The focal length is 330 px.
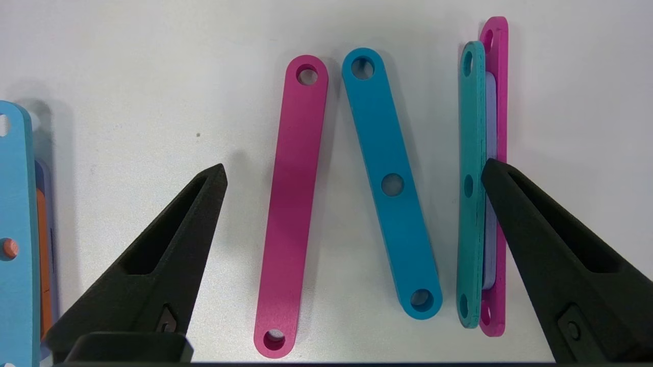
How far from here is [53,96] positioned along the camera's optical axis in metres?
0.14

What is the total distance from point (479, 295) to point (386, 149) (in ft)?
0.22

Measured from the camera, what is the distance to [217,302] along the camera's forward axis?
14.5 cm

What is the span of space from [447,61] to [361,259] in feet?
0.31

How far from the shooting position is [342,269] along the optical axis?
14.5cm

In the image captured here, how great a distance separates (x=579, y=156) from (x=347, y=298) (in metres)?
0.12

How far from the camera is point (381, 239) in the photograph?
146mm

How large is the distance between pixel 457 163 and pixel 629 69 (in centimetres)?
8.8

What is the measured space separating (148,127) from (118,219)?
1.67 inches

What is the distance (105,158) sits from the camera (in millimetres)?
144

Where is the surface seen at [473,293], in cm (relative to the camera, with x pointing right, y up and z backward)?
(5.6, -4.1, -12.8)

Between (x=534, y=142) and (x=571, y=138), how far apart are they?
0.055 feet

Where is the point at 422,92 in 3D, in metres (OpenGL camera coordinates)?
(0.041, 0.042, -0.146)

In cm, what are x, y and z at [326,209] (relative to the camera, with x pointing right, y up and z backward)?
(-0.1, -0.9, -14.5)

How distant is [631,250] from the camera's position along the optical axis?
14.7cm

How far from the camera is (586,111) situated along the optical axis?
14.7cm

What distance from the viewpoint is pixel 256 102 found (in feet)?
0.47

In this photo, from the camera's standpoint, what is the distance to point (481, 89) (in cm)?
12.8
